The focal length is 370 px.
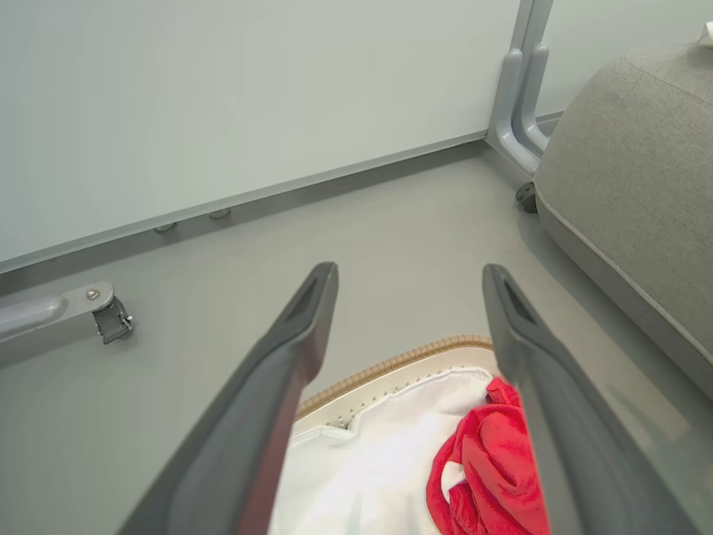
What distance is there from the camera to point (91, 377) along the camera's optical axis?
53.3cm

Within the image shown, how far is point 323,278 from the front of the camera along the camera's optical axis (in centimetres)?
10.1

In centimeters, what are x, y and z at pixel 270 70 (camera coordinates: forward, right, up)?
(50.7, -11.8, 27.3)

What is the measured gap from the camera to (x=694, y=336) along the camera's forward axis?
1.248ft

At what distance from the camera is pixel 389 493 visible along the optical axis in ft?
1.241

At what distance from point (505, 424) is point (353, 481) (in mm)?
171

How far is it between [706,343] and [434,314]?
0.339 metres

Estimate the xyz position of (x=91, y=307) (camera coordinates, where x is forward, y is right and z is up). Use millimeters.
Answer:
(516, -351, -54)

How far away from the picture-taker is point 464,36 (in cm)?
57.1

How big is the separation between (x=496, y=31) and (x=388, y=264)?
445mm

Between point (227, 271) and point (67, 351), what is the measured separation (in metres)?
0.245

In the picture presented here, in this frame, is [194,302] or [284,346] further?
[194,302]

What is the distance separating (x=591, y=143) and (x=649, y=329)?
26.6cm

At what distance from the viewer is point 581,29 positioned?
25.28 inches

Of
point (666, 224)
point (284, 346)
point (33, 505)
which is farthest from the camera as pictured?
point (33, 505)

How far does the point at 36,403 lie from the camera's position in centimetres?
51.5

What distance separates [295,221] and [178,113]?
0.849 ft

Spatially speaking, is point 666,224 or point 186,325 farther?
point 186,325

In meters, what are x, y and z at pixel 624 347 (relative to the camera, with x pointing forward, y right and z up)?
(0.500, 0.403, -0.121)

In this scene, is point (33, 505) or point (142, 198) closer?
point (33, 505)

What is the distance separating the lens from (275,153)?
0.601 metres

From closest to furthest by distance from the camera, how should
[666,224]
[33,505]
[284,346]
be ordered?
1. [284,346]
2. [666,224]
3. [33,505]

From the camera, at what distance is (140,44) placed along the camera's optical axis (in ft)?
1.420
